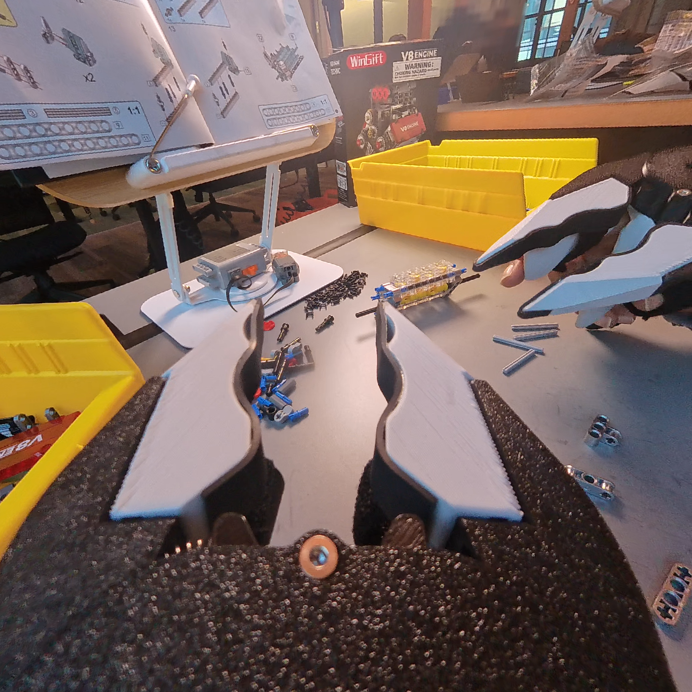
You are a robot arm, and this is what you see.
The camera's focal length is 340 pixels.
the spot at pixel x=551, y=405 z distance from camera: 0.25 metres
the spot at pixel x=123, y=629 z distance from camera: 0.04 metres
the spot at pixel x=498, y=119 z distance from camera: 0.63 metres
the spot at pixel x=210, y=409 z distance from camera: 0.08 metres
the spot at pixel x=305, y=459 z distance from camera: 0.23 metres
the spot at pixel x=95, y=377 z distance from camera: 0.23 metres
